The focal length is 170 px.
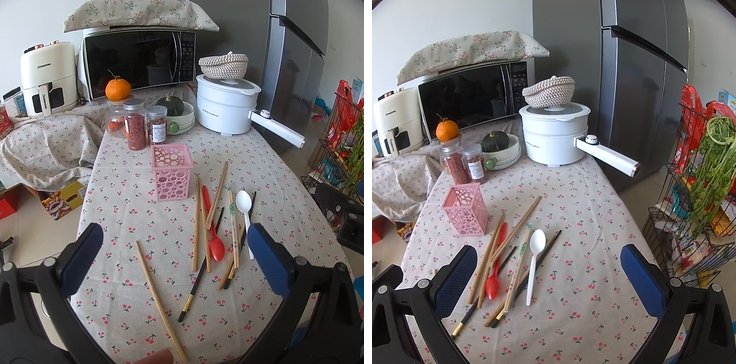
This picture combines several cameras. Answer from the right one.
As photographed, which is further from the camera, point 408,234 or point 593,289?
point 408,234

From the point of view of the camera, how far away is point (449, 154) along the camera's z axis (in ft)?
1.402

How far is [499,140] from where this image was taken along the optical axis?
1.795ft

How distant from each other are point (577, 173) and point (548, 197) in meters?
0.141

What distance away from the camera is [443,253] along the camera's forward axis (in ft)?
1.022

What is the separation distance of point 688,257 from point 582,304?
0.959 ft

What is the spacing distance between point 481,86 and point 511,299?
0.689 metres

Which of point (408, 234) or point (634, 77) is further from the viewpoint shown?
point (408, 234)

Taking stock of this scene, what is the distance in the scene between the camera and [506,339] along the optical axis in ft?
0.591

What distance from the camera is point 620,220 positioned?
1.282 ft

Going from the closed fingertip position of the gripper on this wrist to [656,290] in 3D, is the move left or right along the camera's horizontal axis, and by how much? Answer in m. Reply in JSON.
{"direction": "right", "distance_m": 0.051}

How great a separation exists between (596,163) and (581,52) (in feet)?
1.534

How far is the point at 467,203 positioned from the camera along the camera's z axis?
37.9cm

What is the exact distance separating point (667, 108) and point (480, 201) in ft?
3.385

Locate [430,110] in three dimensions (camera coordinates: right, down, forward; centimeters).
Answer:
(-45.9, -28.2, 48.8)

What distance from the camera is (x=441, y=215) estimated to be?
1.320ft

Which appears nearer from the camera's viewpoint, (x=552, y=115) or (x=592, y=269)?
(x=592, y=269)

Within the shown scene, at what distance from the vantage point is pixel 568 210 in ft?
1.394

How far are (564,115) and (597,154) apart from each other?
14.5cm

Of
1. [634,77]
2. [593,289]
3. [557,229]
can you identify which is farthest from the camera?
[634,77]

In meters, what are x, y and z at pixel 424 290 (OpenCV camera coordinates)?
(-0.060, 0.049, 0.051)

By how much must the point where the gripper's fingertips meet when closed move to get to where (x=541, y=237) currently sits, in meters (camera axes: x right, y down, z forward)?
(-0.024, 0.066, 0.214)

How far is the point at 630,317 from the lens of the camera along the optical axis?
20.4cm

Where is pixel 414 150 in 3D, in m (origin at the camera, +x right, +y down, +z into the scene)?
(-0.603, -0.155, 0.562)

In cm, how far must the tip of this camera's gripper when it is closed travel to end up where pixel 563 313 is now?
19.4

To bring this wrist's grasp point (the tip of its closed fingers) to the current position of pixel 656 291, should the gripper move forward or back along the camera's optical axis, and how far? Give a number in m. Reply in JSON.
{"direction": "back", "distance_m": 0.067}

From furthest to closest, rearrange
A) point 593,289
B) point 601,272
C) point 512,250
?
1. point 512,250
2. point 601,272
3. point 593,289
